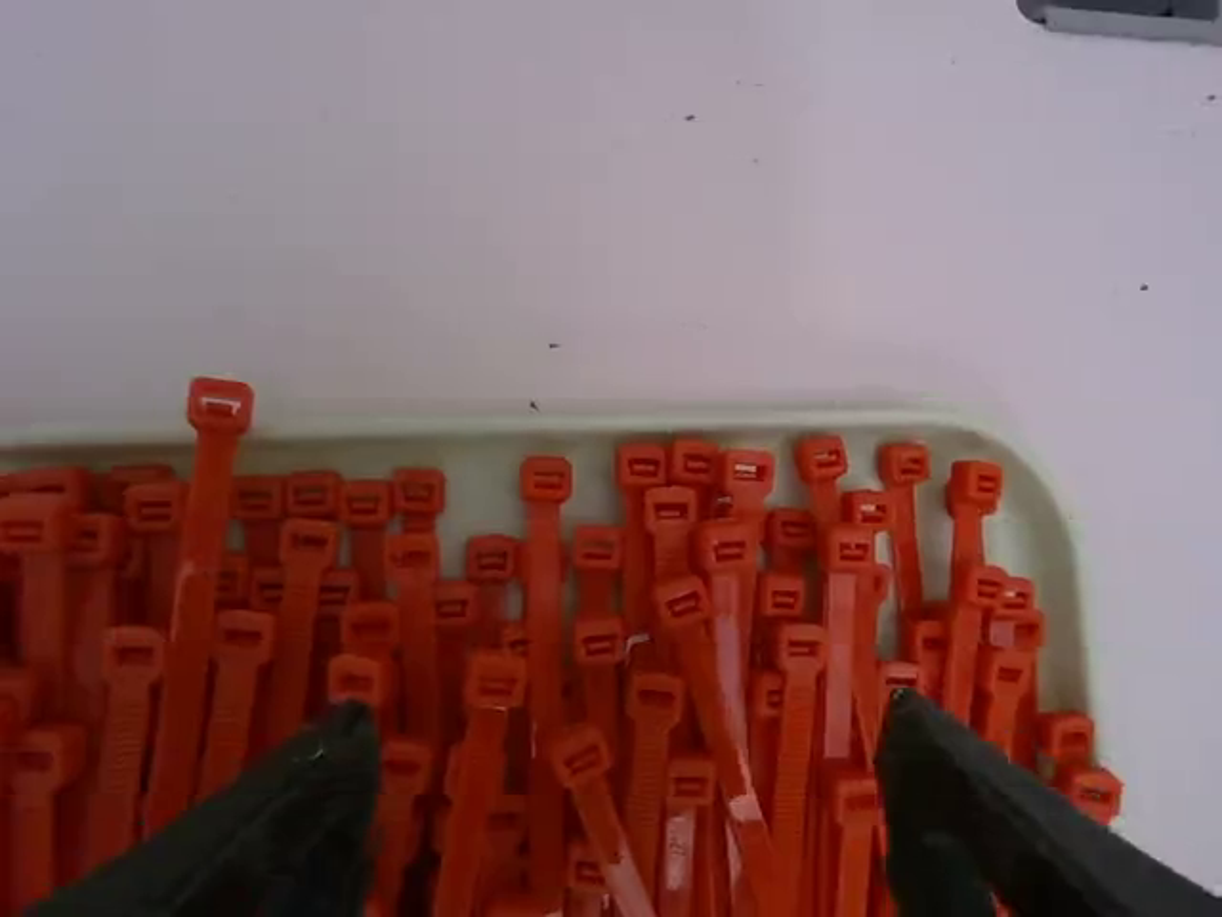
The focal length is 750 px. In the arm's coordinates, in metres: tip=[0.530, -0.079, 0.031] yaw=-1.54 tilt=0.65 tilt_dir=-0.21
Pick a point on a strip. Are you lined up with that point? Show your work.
Strip: pixel (134, 650)
Where the gripper would land if it went straight down: (592, 697)
Gap right in the picture ≈ -0.074 m
Gap up in the picture ≈ 0.010 m
Picture right, in the arm's axes = (cos(yaw), sin(yaw)) = (cos(-1.54), sin(-1.54)) = (0.031, -1.000)
Picture up, in the arm's axes = (-sin(yaw), cos(yaw)) = (1.000, 0.031)
Move = gap right × picture right + gap up × picture up = -0.074 × (0.031, -1.000) + 0.010 × (1.000, 0.031) = (0.008, 0.074) m
Target = tip + move = (0.530, -0.079) + (0.008, 0.074) = (0.538, -0.005) m
Distance to move = √(0.008² + 0.074²) = 0.074 m
Lined up (within 0.02 m)? 0.074 ≥ 0.02, so no
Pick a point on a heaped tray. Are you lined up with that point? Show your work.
Heaped tray: pixel (482, 453)
Where the gripper would land if it went straight down: (592, 697)
Gap right in the picture ≈ -0.021 m
Gap up in the picture ≈ 0.045 m
Picture right, in the arm's axes = (cos(yaw), sin(yaw)) = (cos(-1.54), sin(-1.54)) = (0.031, -1.000)
Picture up, in the arm's axes = (-sin(yaw), cos(yaw)) = (1.000, 0.031)
Move = gap right × picture right + gap up × picture up = -0.021 × (0.031, -1.000) + 0.045 × (1.000, 0.031) = (0.044, 0.022) m
Target = tip + move = (0.530, -0.079) + (0.044, 0.022) = (0.574, -0.057) m
Distance to move = √(0.044² + 0.022²) = 0.049 m
Lined up (within 0.02 m)? 0.049 ≥ 0.02, so no
